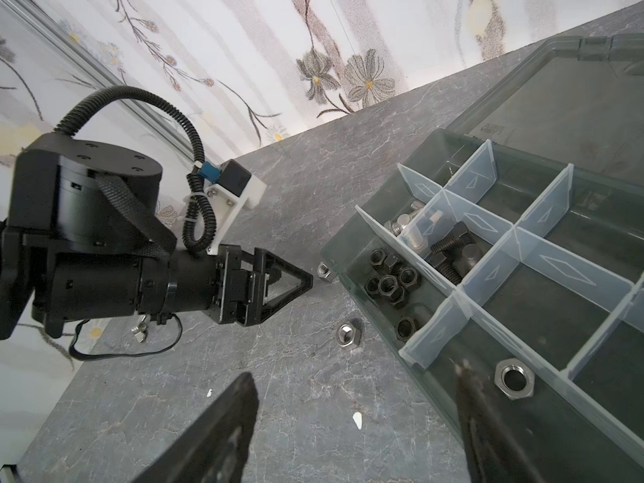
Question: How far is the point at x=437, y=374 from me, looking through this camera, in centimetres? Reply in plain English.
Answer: Along the camera's viewing axis, the point at x=437, y=374 is 21.9 cm out.

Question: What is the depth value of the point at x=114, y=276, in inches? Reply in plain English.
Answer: Looking through the camera, the point at x=114, y=276 is about 9.1 in away.

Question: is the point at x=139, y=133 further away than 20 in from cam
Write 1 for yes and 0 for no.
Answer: 1

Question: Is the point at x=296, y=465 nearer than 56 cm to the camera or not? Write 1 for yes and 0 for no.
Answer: 1

